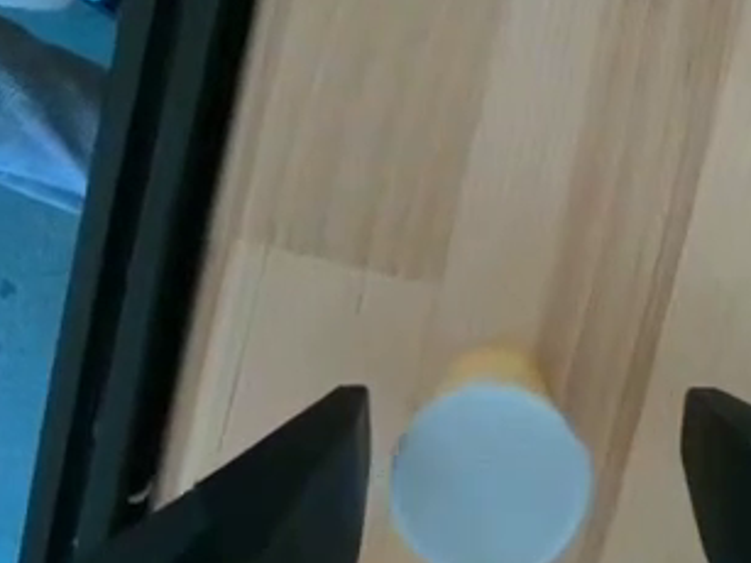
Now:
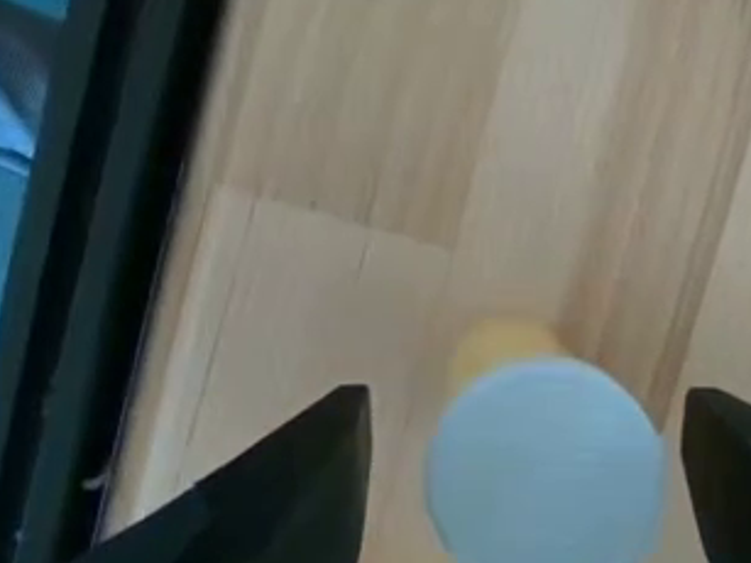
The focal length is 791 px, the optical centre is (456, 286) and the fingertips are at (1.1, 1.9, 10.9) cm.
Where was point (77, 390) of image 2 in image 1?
[121, 419]
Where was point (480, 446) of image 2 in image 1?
[440, 459]
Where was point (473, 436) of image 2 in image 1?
[433, 449]
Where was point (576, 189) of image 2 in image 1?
[546, 230]
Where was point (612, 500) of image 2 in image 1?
[544, 505]
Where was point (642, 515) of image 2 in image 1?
[570, 517]
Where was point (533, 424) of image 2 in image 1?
[483, 437]
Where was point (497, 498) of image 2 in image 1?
[456, 496]
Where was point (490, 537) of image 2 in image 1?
[450, 536]
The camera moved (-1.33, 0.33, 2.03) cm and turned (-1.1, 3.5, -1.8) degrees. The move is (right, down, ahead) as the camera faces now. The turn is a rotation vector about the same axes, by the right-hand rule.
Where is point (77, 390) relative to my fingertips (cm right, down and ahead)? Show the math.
Match in image 1: (121, 419)
Lens distortion: small
Without the rotation = (121, 419) rotated by (1.1, -3.5, 1.8) degrees = (60, 395)
Parallax in x = 60 - 77 = -17 px
Pixels from centre = 60 - 456 = -396 px
Depth = (focal length * move right - pixels from centre * move ahead) / parallax = (791 * (-1.33) - (-396) * 2.03) / (-17) = (-1052.03 - (-803.88)) / (-17) = -248.15 / (-17) = 14.6 cm
Right of the camera = (x - centre x) * depth / focal length = (77 - 456) * 14.6 / 791 = -7.0 cm
Down from the camera = (y - centre y) * depth / focal length = (390 - 286) * 14.6 / 791 = 1.9 cm
Offset = (right, down, depth) - fingertips = (-7.0, 1.9, 14.6) - (1.1, 1.9, 10.9) = (-8.1, 0.0, 3.7) cm
Between the fingers? no
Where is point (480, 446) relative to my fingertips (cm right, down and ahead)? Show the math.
Match in image 1: (440, 459)
Lens distortion: small
Without the rotation = (440, 459) rotated by (1.1, -3.5, 1.8) degrees = (387, 442)
Parallax in x = 387 - 480 = -93 px
Pixels from centre = 387 - 456 = -69 px
Depth = (focal length * move right - pixels from centre * move ahead) / parallax = (791 * (-1.33) - (-69) * 2.03) / (-93) = (-1052.03 - (-140.07)) / (-93) = -911.96 / (-93) = 9.8 cm
Right of the camera = (x - centre x) * depth / focal length = (480 - 456) * 9.8 / 791 = 0.3 cm
Down from the camera = (y - centre y) * depth / focal length = (446 - 286) * 9.8 / 791 = 2.0 cm
Offset = (right, down, depth) - fingertips = (0.3, 2.0, 9.8) - (1.1, 1.9, 10.9) = (-0.8, 0.1, -1.1) cm
Between the fingers? yes
